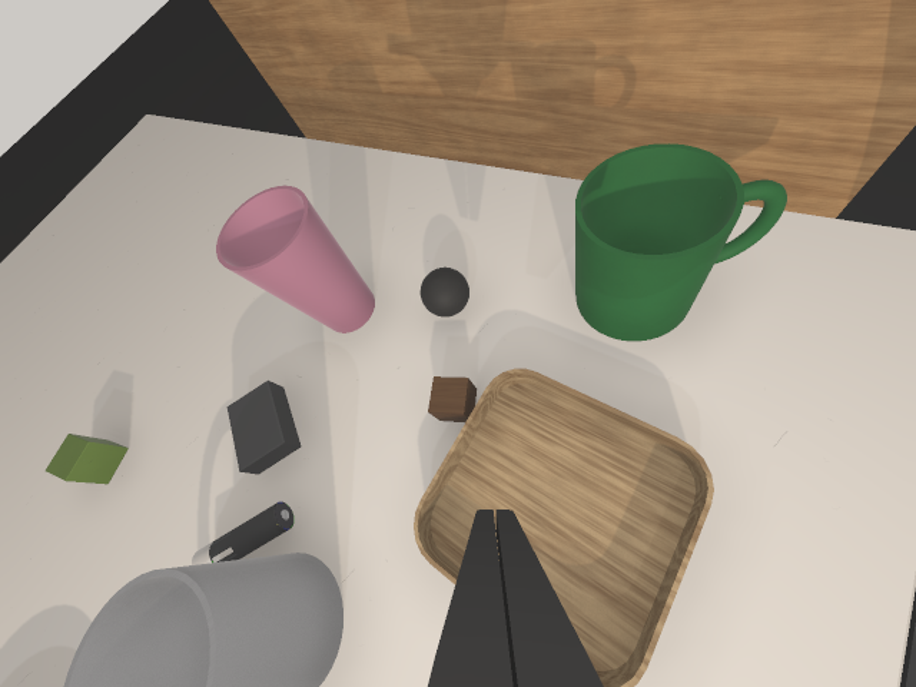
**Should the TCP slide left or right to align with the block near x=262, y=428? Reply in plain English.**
With the gripper as reference, the block near x=262, y=428 sits to the left.

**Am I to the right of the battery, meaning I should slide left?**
Yes.

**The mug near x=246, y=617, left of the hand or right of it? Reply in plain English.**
Aligning the TCP with the mug near x=246, y=617 requires a shift to the left.

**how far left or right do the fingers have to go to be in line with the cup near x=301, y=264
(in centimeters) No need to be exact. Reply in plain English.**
Measured left/right from the fingertips, the cup near x=301, y=264 sits 12 cm left.

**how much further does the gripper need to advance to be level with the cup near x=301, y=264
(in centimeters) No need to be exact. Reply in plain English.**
Counting only the direction the gripper points, the cup near x=301, y=264 is ahead of the jaw tips by 12 cm.

